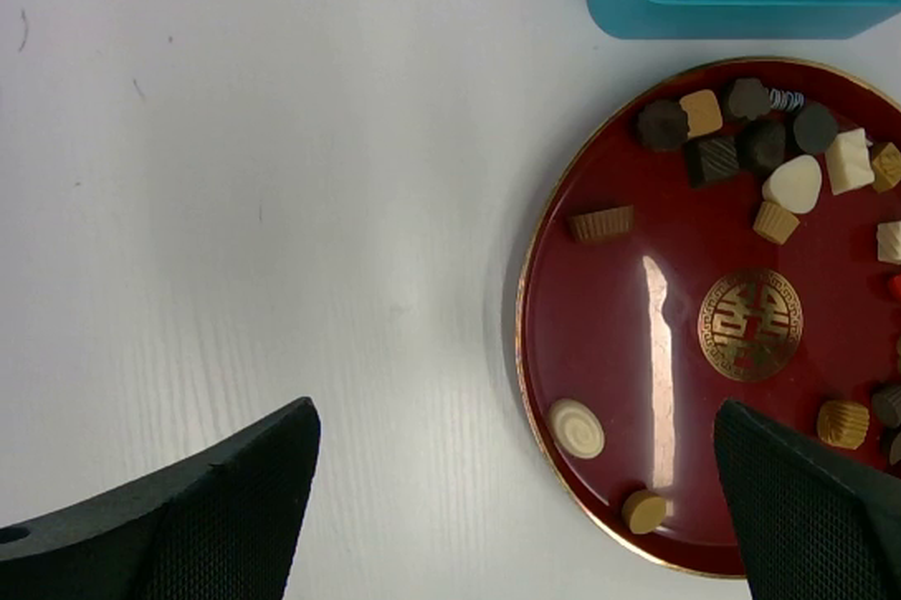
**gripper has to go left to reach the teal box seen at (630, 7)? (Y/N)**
N.

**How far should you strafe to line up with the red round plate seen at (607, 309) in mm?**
Right: 49 millimetres.

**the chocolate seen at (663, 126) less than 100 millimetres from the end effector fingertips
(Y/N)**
N.

